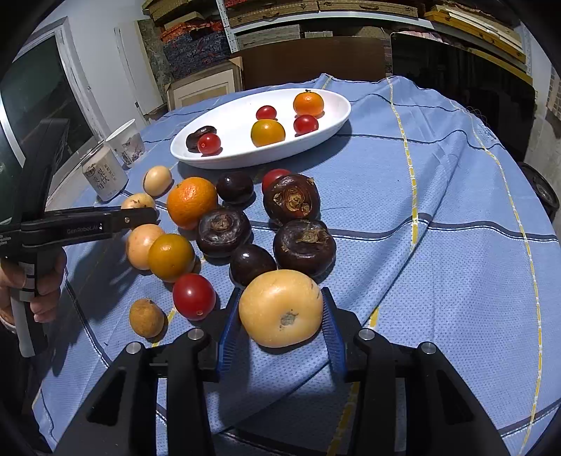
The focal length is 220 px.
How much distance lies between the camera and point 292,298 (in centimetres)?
9.6

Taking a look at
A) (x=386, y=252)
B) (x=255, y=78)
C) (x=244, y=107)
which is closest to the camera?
(x=386, y=252)

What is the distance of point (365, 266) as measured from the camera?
12.5 centimetres

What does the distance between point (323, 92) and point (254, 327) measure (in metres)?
0.348

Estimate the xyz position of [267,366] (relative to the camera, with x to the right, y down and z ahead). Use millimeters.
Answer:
(-9, 72, 107)

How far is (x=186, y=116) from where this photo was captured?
484mm

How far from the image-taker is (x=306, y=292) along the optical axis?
0.321 ft

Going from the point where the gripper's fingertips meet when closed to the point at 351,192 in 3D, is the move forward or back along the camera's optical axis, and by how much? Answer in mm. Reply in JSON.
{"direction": "forward", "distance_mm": 51}

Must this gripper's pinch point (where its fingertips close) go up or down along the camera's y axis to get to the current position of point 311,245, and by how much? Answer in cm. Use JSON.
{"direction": "up", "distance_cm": 3.3}

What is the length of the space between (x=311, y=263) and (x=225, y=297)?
0.208ft

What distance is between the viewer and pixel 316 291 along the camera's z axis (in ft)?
0.329

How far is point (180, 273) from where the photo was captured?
141 millimetres

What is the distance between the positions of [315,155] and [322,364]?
20.6 centimetres

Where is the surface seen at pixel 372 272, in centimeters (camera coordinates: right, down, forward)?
(5.2, 1.9, 11.4)

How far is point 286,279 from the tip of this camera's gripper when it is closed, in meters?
0.033

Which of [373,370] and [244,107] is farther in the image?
[244,107]

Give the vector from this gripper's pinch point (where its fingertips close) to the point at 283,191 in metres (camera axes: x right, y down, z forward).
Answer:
(0.000, -0.070, 0.019)

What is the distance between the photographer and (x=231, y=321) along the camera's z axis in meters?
0.087

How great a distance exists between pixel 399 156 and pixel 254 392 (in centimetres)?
25.4

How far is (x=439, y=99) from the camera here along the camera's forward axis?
0.306m

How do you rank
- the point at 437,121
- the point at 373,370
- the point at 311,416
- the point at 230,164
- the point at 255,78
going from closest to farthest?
the point at 373,370 → the point at 311,416 → the point at 230,164 → the point at 437,121 → the point at 255,78

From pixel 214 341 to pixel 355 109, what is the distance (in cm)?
35.4

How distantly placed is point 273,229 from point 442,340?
5.73 inches

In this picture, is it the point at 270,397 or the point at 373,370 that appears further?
the point at 270,397

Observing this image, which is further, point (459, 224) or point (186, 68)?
point (186, 68)

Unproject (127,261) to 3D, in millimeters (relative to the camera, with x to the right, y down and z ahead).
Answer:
(-159, 23, 181)

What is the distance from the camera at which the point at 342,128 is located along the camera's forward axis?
0.259 metres
